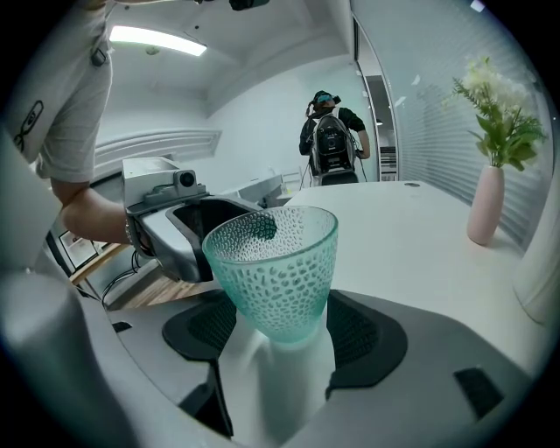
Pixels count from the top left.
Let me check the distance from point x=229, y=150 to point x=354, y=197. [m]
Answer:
Around 2.905 metres.
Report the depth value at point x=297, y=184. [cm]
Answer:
Close to 230.8 centimetres.
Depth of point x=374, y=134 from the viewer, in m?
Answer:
Estimated at 1.424 metres.
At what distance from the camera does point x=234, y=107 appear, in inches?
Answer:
That's 79.6 inches.
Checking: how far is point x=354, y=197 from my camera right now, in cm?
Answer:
42.2 centimetres.
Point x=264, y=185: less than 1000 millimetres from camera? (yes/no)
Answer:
no
